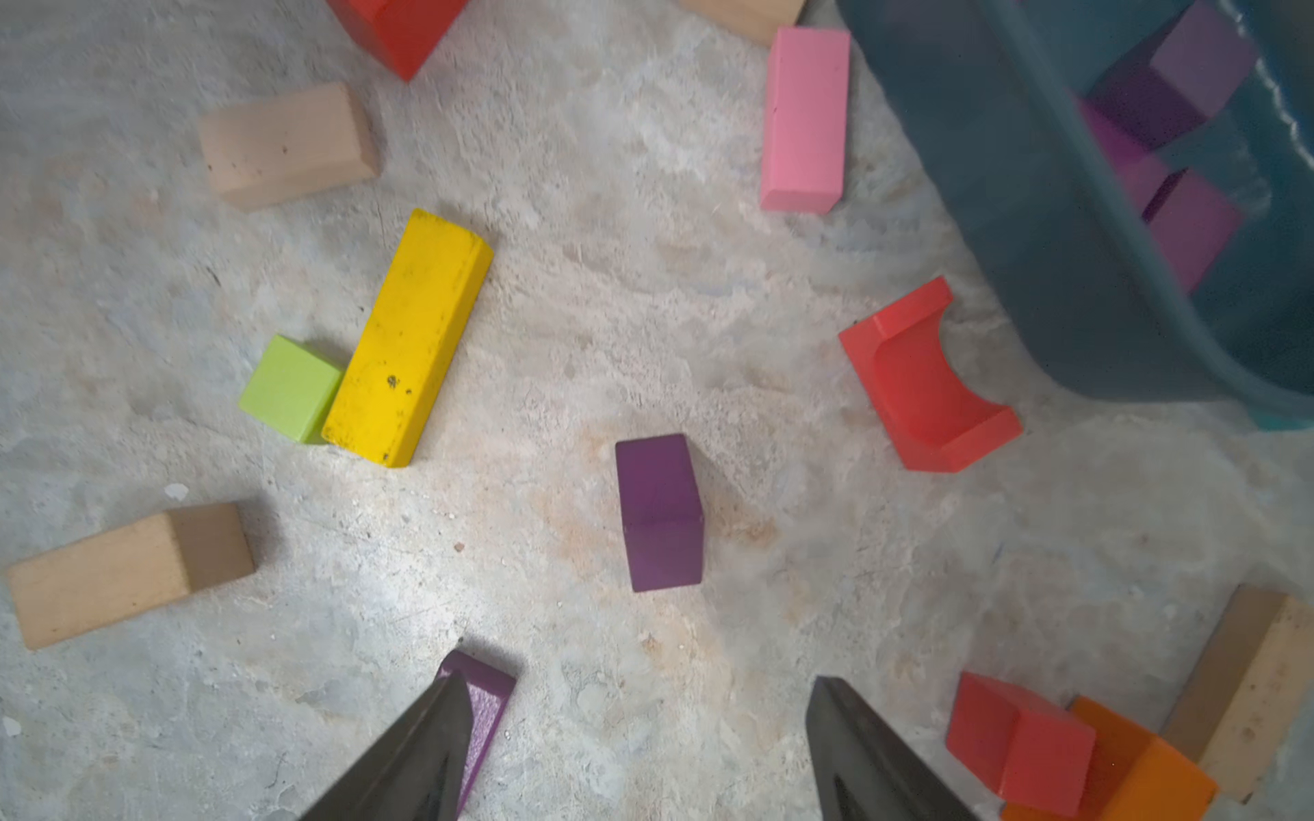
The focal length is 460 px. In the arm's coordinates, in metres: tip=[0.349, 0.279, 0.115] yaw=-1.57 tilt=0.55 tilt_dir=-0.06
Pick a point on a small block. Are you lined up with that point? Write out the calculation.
Small block: at (809, 53)
Where the gripper would land: (634, 585)
Gap right in the image ≈ 0.067 m
Gap up in the image ≈ 0.195 m
Image right, in the arm's axes = (cos(yaw), sin(yaw)) = (cos(-1.57), sin(-1.57)) = (0.001, -1.000)
Image up, in the arm's axes = (-sin(yaw), cos(yaw)) = (1.000, 0.001)
Move = gap right * image right + gap up * image up = 0.067 * (0.001, -1.000) + 0.195 * (1.000, 0.001) = (0.195, -0.067) m
Goal = tip + move = (0.349, 0.279) + (0.195, -0.067) = (0.544, 0.212) m
Distance to move = sqrt(0.195^2 + (-0.067)^2) = 0.206 m
Lined up (within 0.02 m)? 0.206 >= 0.02, so no
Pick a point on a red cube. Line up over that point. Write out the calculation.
Red cube: at (1020, 742)
Where the gripper would land: (634, 585)
Gap right in the image ≈ 0.137 m
Gap up in the image ≈ -0.046 m
Image right, in the arm's axes = (cos(yaw), sin(yaw)) = (cos(-1.57), sin(-1.57)) = (0.001, -1.000)
Image up, in the arm's axes = (-sin(yaw), cos(yaw)) = (1.000, 0.001)
Move = gap right * image right + gap up * image up = 0.137 * (0.001, -1.000) + (-0.046) * (1.000, 0.001) = (-0.046, -0.137) m
Goal = tip + move = (0.349, 0.279) + (-0.046, -0.137) = (0.303, 0.142) m
Distance to move = sqrt((-0.046)^2 + (-0.137)^2) = 0.145 m
Lined up before moving (within 0.02 m)? 0.145 >= 0.02, so no
